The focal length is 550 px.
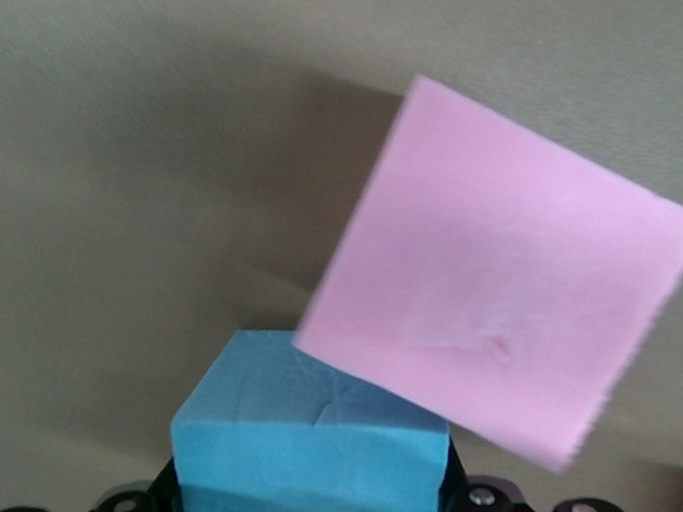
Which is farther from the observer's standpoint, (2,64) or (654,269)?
(2,64)

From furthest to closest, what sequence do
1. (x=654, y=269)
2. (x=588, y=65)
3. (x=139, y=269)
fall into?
(x=139, y=269), (x=588, y=65), (x=654, y=269)

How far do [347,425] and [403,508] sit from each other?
0.022m

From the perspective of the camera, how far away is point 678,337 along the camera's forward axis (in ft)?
0.538

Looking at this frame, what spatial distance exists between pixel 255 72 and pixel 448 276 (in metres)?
0.089

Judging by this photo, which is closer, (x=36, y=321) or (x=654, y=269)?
(x=654, y=269)

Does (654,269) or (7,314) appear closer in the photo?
(654,269)

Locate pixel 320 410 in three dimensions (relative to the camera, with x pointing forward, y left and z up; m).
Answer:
(0.119, 0.005, -0.033)

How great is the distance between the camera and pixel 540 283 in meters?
0.105

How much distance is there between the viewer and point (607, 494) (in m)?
0.177

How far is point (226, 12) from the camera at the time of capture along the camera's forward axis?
154 mm

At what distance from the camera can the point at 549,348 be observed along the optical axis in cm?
10.7

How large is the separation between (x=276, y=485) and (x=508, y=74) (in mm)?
122

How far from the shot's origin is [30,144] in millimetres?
167

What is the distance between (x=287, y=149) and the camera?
0.161 metres

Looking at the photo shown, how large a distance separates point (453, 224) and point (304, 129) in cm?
7.1

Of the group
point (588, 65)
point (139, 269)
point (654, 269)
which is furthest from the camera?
point (139, 269)

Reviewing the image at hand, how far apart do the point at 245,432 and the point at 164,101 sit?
0.327 ft

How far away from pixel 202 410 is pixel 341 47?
0.339 feet

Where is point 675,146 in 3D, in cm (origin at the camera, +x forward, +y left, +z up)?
(15.2, -9.5, 3.1)

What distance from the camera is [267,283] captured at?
0.560 ft

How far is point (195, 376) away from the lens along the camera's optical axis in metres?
0.179

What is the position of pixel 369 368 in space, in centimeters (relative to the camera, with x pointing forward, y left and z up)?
(11.1, -0.6, -2.3)
